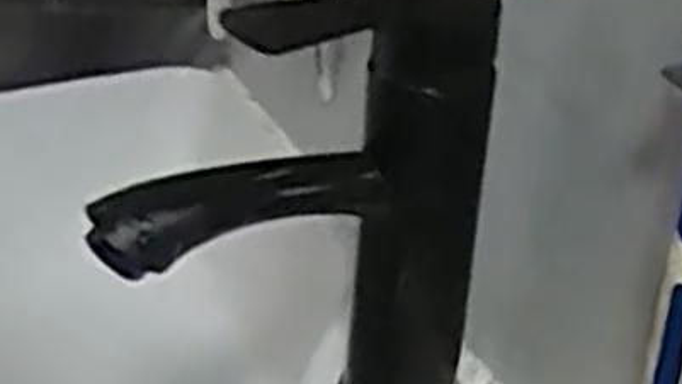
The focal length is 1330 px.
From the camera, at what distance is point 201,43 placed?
2.391ft

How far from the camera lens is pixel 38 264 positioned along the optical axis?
2.317ft

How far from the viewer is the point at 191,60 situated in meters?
0.737

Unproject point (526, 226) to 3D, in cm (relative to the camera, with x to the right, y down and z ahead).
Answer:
(7.4, 1.4, 52.6)

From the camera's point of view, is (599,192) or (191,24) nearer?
(599,192)

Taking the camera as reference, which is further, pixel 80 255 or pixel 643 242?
pixel 80 255

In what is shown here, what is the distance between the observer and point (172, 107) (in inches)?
29.01

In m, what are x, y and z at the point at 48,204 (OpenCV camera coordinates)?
(-0.153, 0.006, 0.716)

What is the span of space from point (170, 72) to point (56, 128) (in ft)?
0.223

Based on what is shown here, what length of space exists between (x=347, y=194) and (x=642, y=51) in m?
0.113

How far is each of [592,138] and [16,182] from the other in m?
0.359

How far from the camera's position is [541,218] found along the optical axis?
0.518 m

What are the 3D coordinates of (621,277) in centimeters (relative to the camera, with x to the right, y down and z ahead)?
(10.5, 3.2, 49.1)

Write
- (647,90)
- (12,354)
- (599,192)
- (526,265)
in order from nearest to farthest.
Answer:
(647,90)
(599,192)
(526,265)
(12,354)

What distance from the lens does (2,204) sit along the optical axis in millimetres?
710

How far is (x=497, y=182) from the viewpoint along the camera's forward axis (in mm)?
529

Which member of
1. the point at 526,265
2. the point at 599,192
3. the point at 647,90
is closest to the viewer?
the point at 647,90

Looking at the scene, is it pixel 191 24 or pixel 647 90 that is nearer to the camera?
pixel 647 90

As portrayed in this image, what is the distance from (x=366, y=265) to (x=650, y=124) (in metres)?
0.121

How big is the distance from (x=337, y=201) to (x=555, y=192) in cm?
9.5

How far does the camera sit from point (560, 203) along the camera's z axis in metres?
0.505

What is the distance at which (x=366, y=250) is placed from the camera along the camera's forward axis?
49.3 centimetres

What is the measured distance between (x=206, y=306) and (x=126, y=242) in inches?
10.91
